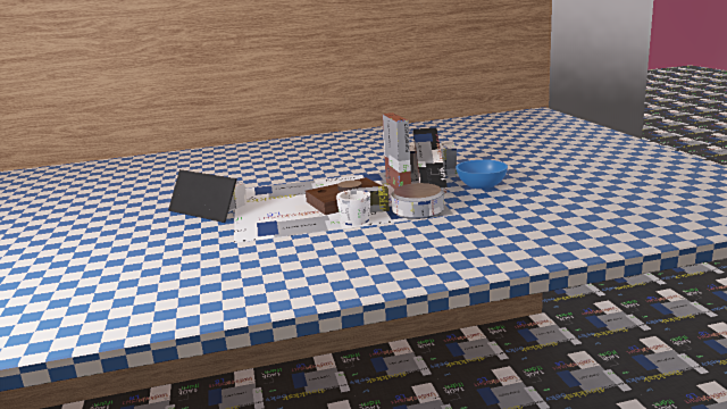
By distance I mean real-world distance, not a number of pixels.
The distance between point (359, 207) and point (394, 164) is 176mm.
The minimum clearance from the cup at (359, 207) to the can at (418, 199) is 38mm.
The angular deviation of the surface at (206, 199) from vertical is 31 deg.
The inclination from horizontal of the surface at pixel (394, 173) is 90 deg.
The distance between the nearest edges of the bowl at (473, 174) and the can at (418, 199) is 77mm.
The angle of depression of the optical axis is 19 deg.
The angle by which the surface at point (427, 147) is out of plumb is 61 deg.
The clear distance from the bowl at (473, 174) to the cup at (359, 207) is 193mm.
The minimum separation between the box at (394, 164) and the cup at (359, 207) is 114mm.
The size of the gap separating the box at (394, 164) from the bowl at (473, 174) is 83mm.
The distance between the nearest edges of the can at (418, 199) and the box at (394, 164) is 49mm.
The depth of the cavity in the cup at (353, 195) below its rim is 38mm.
